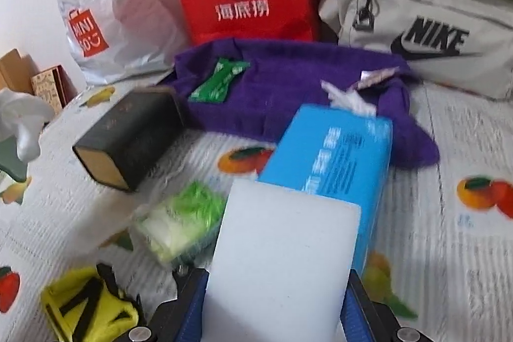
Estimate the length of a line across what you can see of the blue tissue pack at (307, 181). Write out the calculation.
Actual size ≈ 8.7 cm
Edges: (262, 171), (380, 197)
Size in the image = √((380 - 262)² + (197 - 171)²) = 121 px
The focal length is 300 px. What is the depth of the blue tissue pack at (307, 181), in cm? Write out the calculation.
Depth = focal length · actual size / size in the image = 300 · 8.7 / 121 = 21.6 cm
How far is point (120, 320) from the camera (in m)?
0.199
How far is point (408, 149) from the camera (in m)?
0.277
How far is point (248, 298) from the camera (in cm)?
10.2
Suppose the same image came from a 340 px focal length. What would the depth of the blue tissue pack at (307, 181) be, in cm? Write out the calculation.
Depth = focal length · actual size / size in the image = 340 · 8.7 / 121 = 24.4 cm
